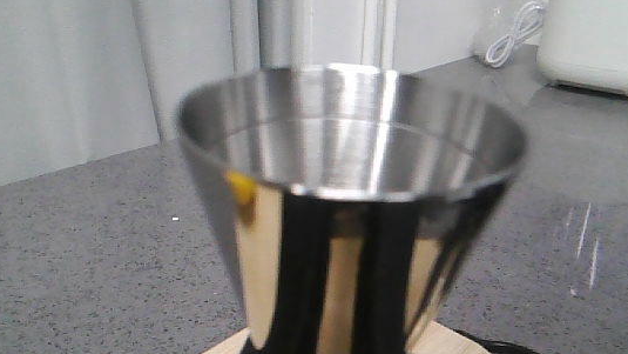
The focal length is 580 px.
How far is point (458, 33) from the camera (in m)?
1.046
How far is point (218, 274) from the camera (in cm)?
40.2
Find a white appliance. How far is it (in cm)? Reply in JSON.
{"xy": [622, 27], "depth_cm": 82.0}
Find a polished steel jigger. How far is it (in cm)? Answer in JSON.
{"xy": [351, 182], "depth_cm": 10.2}
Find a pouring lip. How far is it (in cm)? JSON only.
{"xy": [460, 192], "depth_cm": 6.0}
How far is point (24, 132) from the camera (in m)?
0.547
